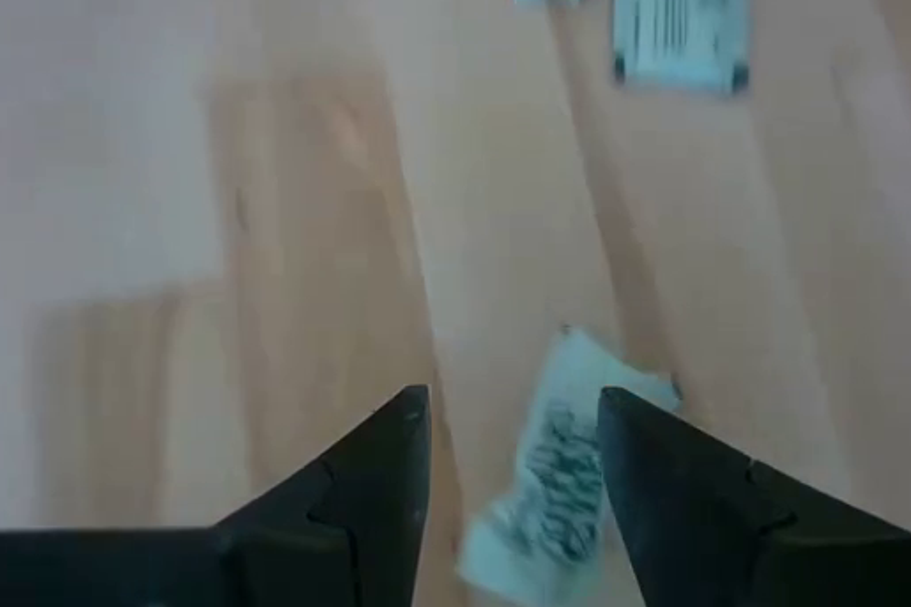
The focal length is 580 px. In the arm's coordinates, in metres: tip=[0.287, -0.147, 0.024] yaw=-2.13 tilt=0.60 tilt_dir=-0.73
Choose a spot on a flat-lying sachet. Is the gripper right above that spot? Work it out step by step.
Flat-lying sachet: at (558, 494)
Going straight down, the gripper lands at: (502, 416)
Gap right in the picture ≈ 0.011 m
Gap up in the picture ≈ -0.016 m
Picture right, in the arm's axes = (cos(yaw), sin(yaw)) = (cos(-2.13), sin(-2.13)) = (-0.531, -0.848)
Picture up, in the arm's axes = (-sin(yaw), cos(yaw)) = (0.848, -0.531)
Move = gap right · picture right + gap up · picture up = 0.011 · (-0.531, -0.848) + (-0.016) · (0.848, -0.531) = (-0.019, -0.001) m
Goal = tip + move = (0.287, -0.147) + (-0.019, -0.001) = (0.268, -0.148) m
Length of the move = √((-0.019)² + (-0.001)²) = 0.019 m
Lined up (within 0.02 m)? 0.019 < 0.02, so yes
